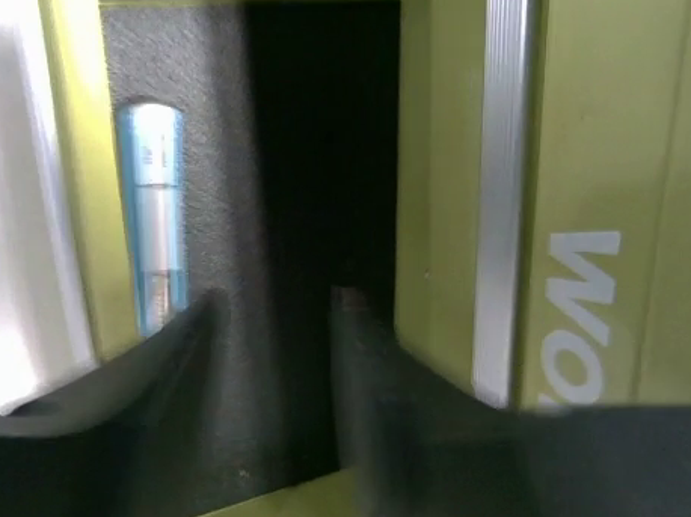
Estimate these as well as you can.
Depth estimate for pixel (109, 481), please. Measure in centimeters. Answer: I'd say 6.8 cm.
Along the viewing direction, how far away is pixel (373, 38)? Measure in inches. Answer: About 9.2 in from the camera.
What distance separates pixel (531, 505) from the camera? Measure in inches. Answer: 1.6 in, roughly.
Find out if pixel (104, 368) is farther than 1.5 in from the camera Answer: yes
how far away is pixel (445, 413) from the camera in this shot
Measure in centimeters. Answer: I'd say 7.6 cm.
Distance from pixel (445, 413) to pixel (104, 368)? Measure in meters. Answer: Around 0.053 m, point to point.
